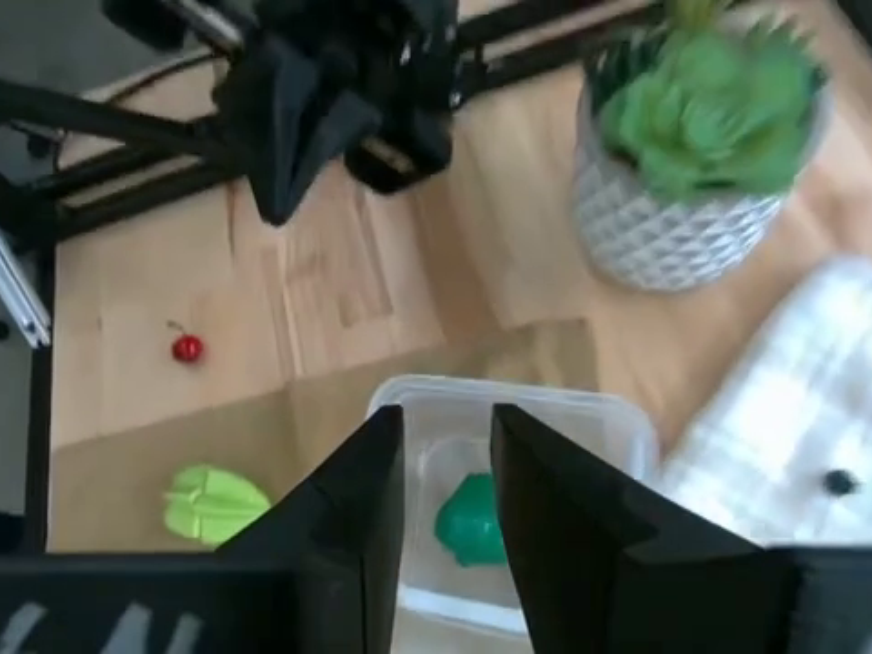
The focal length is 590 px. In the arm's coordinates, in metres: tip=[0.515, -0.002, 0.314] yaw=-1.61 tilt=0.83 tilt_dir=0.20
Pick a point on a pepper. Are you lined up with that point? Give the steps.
Pepper: at (467, 518)
Going straight down, the gripper lands at: (536, 553)
Gap right in the picture ≈ -0.037 m
Gap up in the picture ≈ 0.017 m
Picture right, in the arm's axes = (cos(yaw), sin(yaw)) = (cos(-1.61), sin(-1.61)) = (-0.039, -0.999)
Picture up, in the arm's axes = (-sin(yaw), cos(yaw)) = (0.999, -0.039)
Move = gap right · picture right + gap up · picture up = -0.037 · (-0.039, -0.999) + 0.017 · (0.999, -0.039) = (0.018, 0.036) m
Target = tip + move = (0.515, -0.002) + (0.018, 0.036) = (0.533, 0.034) m
Distance to move = √(0.018² + 0.036²) = 0.040 m
Lined up (within 0.02 m)? 0.040 ≥ 0.02, so no
